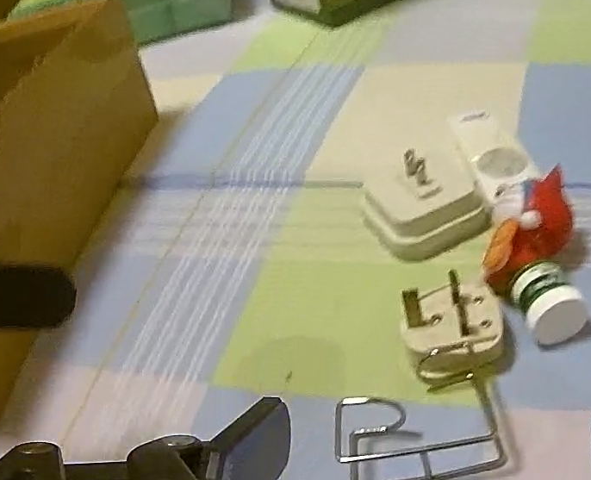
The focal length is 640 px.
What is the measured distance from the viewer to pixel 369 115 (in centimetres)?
50.5

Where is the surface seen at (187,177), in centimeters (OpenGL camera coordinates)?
(-8.6, 4.8, -50.0)

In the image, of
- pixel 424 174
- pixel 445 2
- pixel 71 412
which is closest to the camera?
pixel 71 412

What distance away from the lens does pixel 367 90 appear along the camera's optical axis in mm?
538

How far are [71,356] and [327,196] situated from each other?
20.0 centimetres

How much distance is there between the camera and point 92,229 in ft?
1.573

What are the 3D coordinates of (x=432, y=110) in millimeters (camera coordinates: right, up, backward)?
(105, 102, -492)

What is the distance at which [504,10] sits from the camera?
60.6 cm

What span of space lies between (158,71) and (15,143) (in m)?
0.309

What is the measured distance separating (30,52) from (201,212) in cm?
25.8

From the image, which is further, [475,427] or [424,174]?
[424,174]

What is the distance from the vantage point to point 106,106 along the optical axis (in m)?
0.499

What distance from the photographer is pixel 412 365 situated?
311 millimetres

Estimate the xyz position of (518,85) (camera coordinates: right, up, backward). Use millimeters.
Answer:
(178, 128, -494)

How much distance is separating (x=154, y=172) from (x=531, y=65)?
1.081 feet

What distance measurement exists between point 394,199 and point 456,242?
4.5 centimetres

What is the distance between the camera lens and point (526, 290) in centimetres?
30.0

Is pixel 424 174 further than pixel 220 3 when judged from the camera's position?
No

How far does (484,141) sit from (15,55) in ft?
1.434

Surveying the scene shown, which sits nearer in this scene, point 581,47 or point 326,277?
point 326,277

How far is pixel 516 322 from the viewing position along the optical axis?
31.9 cm

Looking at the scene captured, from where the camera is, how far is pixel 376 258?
38.2 centimetres

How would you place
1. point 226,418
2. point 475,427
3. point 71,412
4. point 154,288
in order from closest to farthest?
point 475,427 → point 226,418 → point 71,412 → point 154,288
